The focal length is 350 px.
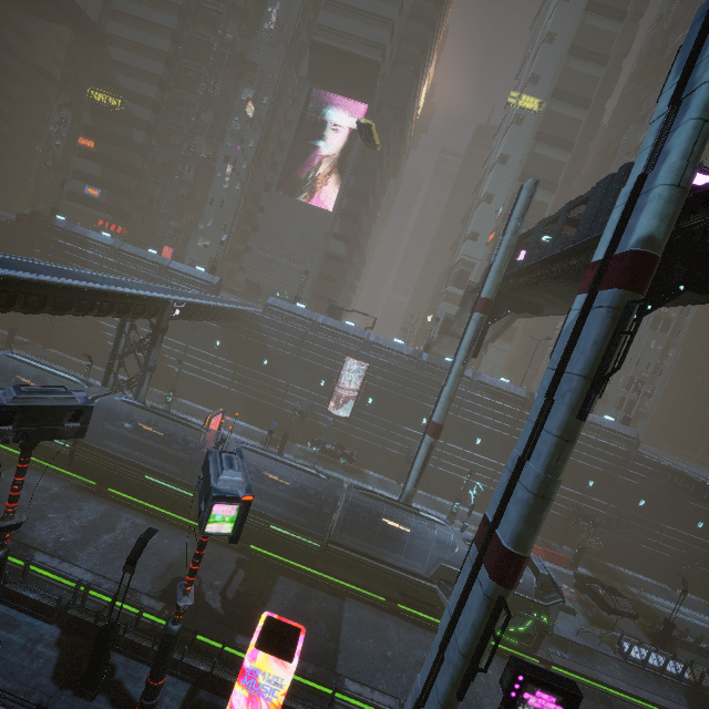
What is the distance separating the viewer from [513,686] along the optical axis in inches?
456

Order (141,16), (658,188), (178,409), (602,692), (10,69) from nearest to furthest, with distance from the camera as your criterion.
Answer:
(658,188) → (602,692) → (178,409) → (141,16) → (10,69)

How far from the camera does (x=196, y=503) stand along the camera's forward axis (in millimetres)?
22484

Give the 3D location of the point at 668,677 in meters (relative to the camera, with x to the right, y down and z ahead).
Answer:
(20.51, 21.09, 23.16)

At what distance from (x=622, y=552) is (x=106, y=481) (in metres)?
48.0

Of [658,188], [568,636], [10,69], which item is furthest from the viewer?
[10,69]

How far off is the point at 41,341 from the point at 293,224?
32.8 meters

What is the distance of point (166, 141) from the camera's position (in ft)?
165

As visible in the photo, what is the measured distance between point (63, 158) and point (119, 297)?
4844 centimetres

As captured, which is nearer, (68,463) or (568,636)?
(68,463)

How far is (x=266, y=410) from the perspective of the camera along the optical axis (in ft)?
128

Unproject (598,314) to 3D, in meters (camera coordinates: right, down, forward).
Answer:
(6.87, -1.14, 9.98)

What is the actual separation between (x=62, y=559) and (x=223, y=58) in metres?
61.9

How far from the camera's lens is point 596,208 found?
1499 centimetres

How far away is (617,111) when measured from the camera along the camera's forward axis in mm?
68375

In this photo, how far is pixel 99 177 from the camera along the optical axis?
1911 inches

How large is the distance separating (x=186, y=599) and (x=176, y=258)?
50439 millimetres

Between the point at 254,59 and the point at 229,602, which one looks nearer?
the point at 229,602

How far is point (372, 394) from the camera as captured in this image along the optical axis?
3812 centimetres

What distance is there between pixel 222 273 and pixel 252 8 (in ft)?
122

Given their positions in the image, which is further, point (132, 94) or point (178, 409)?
point (132, 94)

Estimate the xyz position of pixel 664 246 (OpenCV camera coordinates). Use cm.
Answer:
(825, -288, 945)

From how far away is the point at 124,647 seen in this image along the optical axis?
13.5 m
